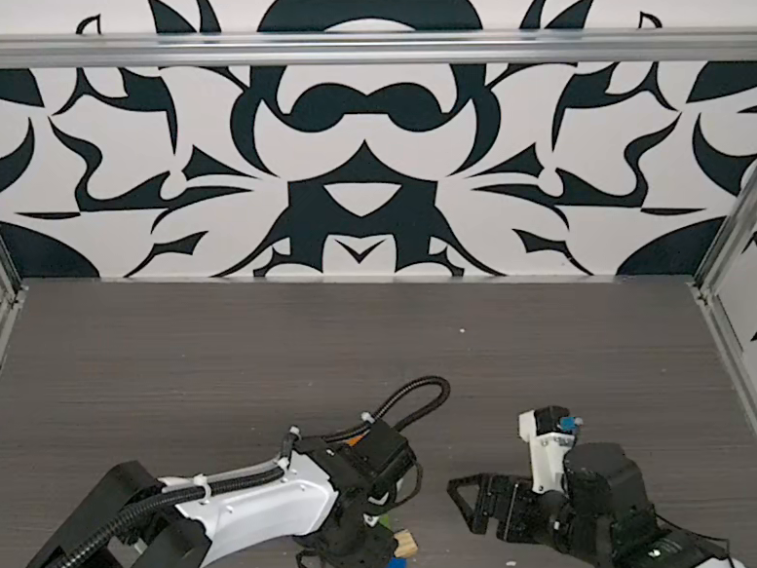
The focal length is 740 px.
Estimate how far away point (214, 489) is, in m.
0.560
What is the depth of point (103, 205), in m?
1.165
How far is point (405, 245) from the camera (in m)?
1.230
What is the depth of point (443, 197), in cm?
116.5
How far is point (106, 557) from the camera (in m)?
0.520
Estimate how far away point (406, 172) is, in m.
1.128
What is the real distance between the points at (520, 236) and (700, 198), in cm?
27.8
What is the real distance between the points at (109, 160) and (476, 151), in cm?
55.0
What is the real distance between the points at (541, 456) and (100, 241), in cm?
79.6
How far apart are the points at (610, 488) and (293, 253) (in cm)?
72.1
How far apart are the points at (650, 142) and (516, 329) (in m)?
0.337
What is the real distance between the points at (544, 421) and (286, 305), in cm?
55.9
